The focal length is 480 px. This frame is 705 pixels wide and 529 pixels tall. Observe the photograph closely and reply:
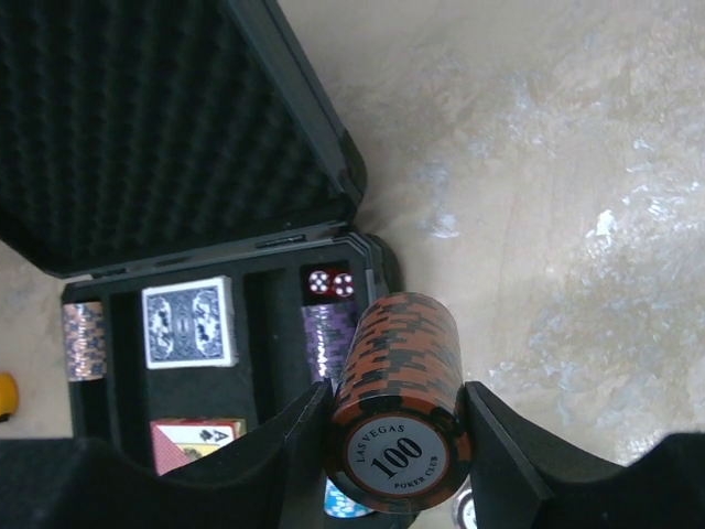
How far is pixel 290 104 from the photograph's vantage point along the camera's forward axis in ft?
0.859

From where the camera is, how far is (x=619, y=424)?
0.283m

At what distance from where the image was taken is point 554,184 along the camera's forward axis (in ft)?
0.993

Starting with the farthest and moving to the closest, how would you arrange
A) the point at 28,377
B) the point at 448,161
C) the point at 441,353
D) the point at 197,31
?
the point at 28,377
the point at 448,161
the point at 197,31
the point at 441,353

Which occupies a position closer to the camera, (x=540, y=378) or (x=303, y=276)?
(x=540, y=378)

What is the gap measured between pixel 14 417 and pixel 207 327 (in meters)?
0.405

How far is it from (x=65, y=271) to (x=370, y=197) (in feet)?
0.978

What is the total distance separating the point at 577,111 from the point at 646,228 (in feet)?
0.284

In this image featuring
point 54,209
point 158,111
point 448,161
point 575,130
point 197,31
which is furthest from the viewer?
point 54,209

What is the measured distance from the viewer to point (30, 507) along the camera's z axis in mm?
33

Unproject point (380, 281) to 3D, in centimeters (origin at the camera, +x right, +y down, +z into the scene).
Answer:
(2.0, 1.2, 32.2)

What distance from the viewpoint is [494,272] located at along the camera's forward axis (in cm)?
32.4

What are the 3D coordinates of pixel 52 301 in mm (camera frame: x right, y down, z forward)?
(-337, 42, 578)

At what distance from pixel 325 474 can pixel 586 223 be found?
254 millimetres

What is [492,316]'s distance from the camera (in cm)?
32.4

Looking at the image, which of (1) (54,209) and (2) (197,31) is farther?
(1) (54,209)

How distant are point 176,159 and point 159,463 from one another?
24.1 centimetres

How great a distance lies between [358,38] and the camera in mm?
377

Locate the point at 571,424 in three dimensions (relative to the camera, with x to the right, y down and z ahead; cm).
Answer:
(14.3, 10.5, 29.7)

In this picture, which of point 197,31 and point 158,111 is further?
point 158,111

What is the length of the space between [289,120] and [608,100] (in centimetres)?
20.0

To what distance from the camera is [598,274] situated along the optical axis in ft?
0.948

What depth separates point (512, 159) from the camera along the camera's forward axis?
1.038ft
